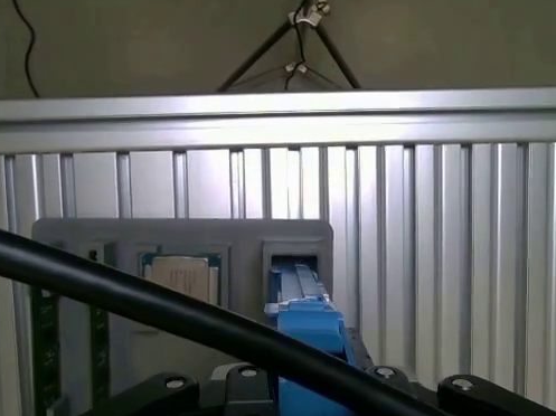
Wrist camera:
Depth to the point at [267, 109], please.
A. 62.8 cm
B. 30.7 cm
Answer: B.
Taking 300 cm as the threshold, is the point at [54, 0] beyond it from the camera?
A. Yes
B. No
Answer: B.
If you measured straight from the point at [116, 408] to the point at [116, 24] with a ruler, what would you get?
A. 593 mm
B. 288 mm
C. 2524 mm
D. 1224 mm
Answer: D.
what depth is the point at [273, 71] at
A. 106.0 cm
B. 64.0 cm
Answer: A.
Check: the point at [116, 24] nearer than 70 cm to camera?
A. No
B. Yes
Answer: A.
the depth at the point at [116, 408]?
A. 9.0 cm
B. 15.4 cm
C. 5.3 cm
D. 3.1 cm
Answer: A.
